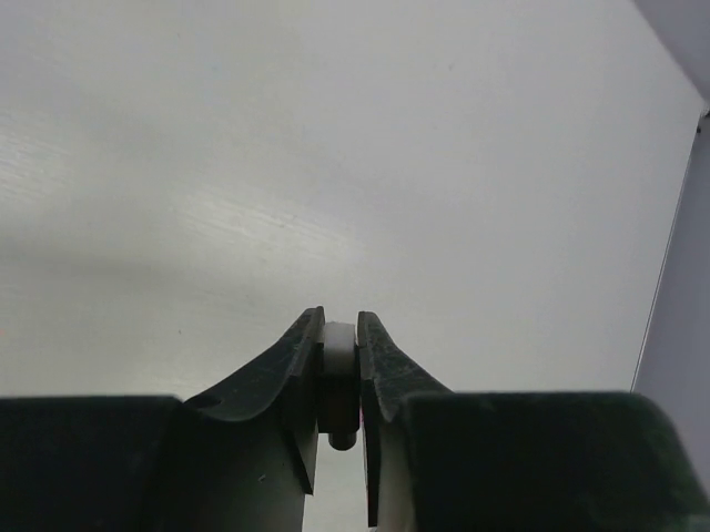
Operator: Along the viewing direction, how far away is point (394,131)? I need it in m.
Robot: 0.315 meters
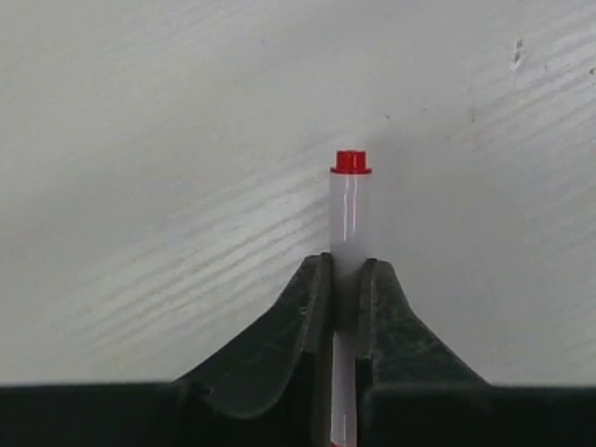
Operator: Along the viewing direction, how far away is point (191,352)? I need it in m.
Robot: 0.173 meters
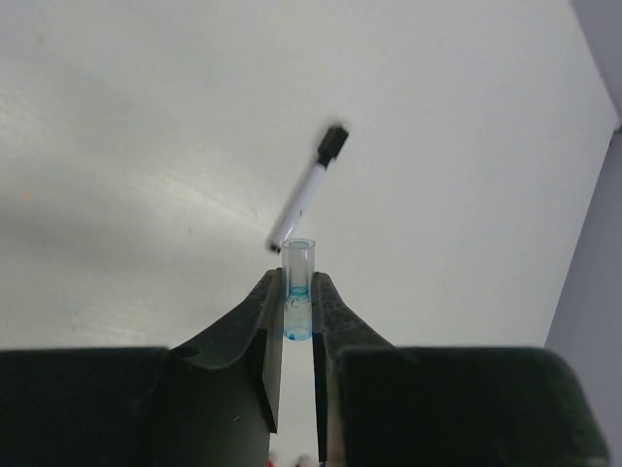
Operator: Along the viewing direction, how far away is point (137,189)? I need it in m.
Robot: 0.214 meters
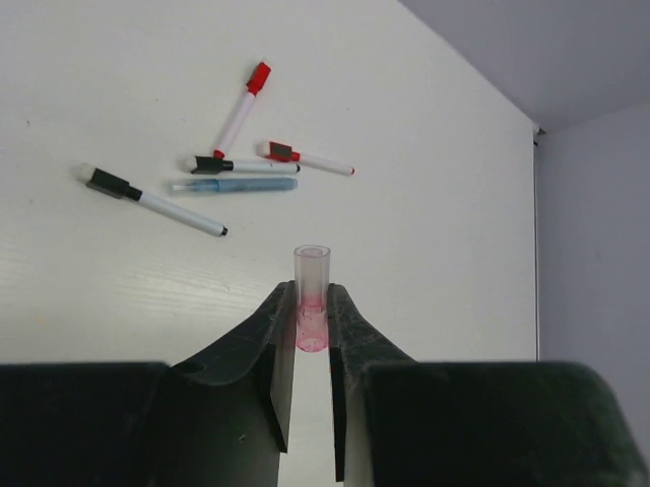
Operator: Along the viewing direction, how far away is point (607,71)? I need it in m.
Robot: 0.602 meters
